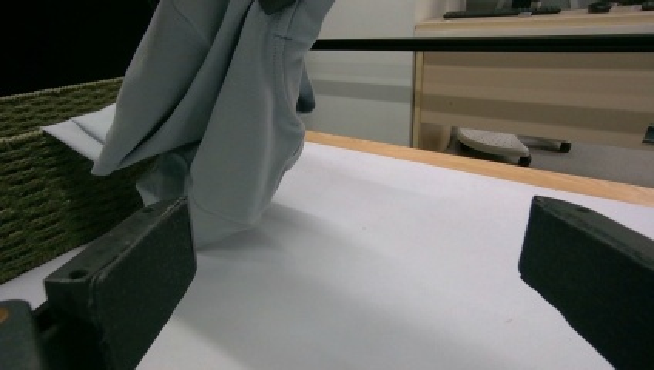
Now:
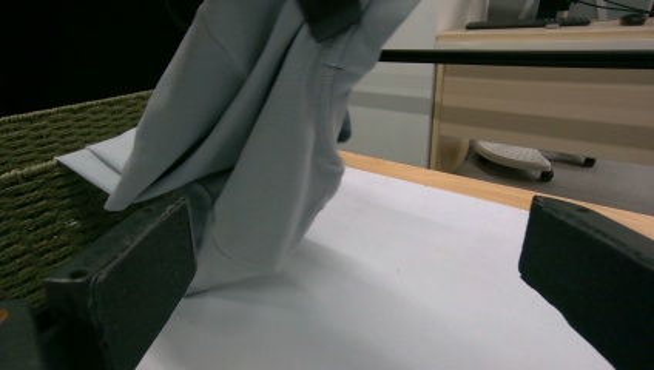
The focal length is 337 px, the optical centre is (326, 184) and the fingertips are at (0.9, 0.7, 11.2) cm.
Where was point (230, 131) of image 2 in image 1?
[199, 97]
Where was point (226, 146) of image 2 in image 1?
[196, 111]
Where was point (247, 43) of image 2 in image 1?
[208, 17]
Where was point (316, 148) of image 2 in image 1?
[276, 110]
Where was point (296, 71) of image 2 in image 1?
[252, 41]
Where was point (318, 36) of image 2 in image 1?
[267, 9]
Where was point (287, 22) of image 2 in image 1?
out of view
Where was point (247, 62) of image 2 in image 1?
[209, 33]
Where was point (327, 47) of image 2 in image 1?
[276, 19]
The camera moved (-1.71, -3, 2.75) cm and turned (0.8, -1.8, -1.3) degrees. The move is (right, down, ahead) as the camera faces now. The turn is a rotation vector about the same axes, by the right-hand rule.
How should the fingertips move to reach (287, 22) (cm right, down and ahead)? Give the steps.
Match in image 1: out of view, so can't triangulate
Estimated depth ≈ 16.5 cm
Right of the camera = (x - centre x) * depth / focal length = (287 - 326) * 16.5 / 337 = -1.9 cm
Down from the camera = (y - centre y) * depth / focal length = (22 - 184) * 16.5 / 337 = -7.9 cm
From the fingertips = (right, down, depth) - fingertips = (-1.9, -7.9, 16.5) - (0.9, 0.7, 11.2) = (-2.8, -8.6, 5.3) cm
Between the fingers? no
